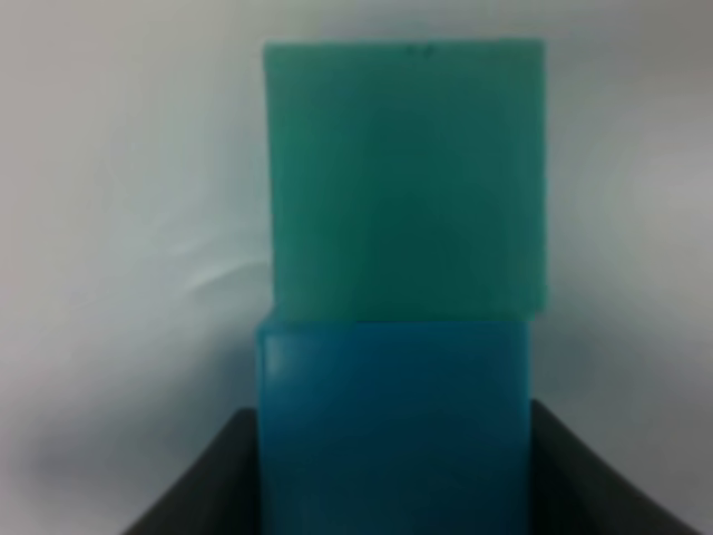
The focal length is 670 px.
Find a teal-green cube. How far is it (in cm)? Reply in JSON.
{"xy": [407, 147], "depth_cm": 9.6}
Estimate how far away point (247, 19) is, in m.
0.128
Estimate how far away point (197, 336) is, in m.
0.132
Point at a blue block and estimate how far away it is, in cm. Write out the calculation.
Location: (394, 424)
Edges: (260, 427), (528, 427)
Span in the image = 528 - 260 = 268 px
True span ≈ 4.1 cm
Distance = focal length * true span / span in the image = 670 * 4.1 / 268 = 10.2 cm
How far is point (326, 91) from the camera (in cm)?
9.6
